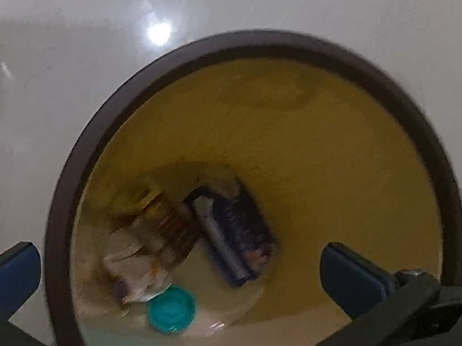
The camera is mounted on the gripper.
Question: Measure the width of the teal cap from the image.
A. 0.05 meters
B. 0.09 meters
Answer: A

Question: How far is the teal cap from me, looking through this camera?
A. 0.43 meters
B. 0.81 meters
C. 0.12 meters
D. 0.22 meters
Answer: A

